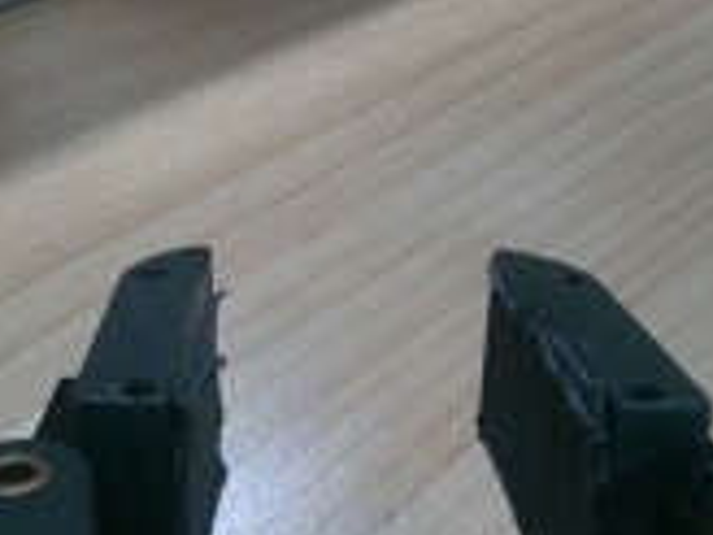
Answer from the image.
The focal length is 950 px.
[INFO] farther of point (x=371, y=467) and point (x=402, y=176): Point (x=402, y=176)
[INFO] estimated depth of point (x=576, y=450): 8.5 centimetres
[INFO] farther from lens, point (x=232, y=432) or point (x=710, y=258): Point (x=710, y=258)
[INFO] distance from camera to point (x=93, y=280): 17.8 centimetres
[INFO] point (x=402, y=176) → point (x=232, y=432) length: 7.6 centimetres
